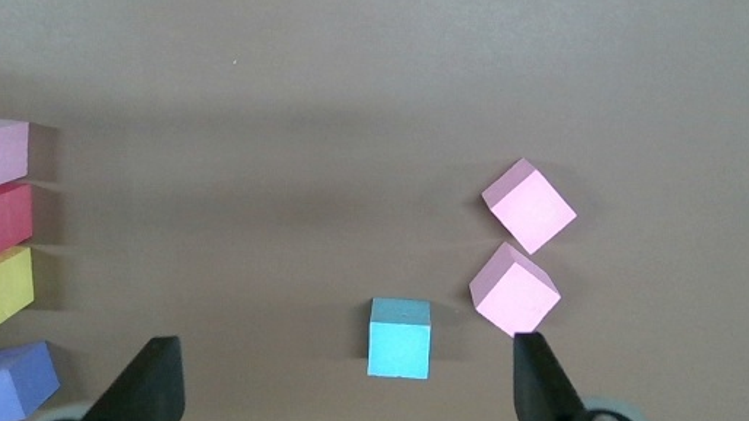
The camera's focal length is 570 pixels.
<question>Counting objects from the left edge of the photo, would the blue block at [401, 322] be counted before the pink block at [523, 200]?</question>
<answer>yes</answer>
<question>Would the left-right distance between the pink block at [523, 200] and the blue block at [401, 322] start shrinking if the pink block at [523, 200] rolled toward the left of the picture?</question>
<answer>yes</answer>
